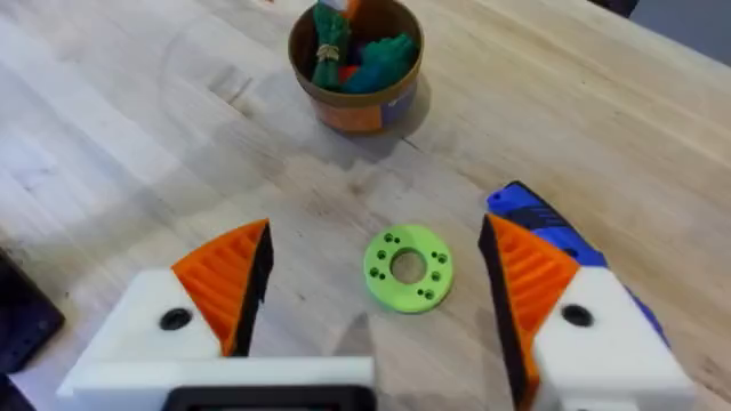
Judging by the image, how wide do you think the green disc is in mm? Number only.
88

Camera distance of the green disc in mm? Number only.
432

